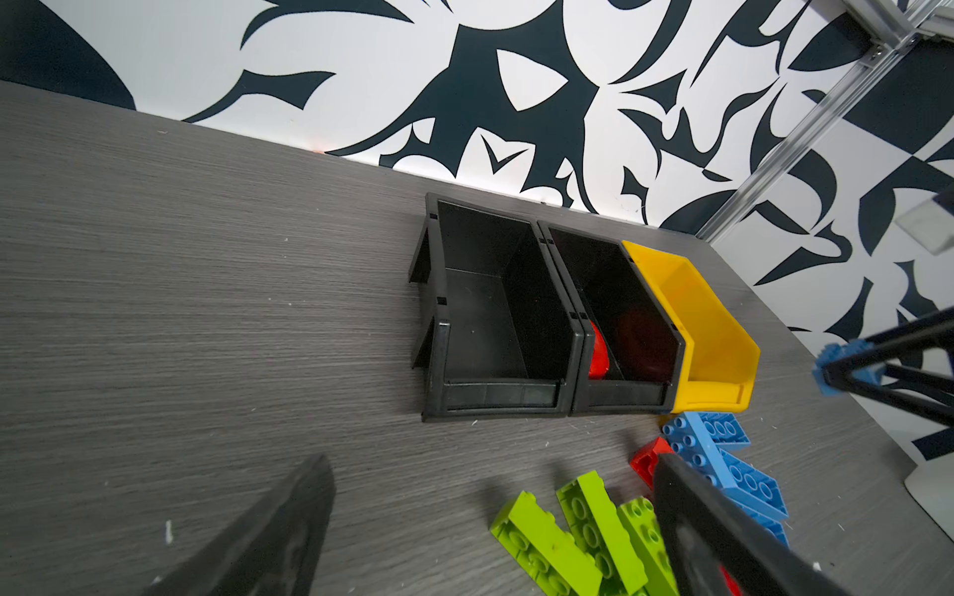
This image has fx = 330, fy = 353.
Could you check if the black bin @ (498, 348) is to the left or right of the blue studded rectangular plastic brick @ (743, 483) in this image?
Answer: left
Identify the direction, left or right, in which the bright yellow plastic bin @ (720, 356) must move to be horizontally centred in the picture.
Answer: left
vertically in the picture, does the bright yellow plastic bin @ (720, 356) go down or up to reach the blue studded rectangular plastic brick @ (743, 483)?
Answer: down
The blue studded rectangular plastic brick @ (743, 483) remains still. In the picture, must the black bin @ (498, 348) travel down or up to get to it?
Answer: down
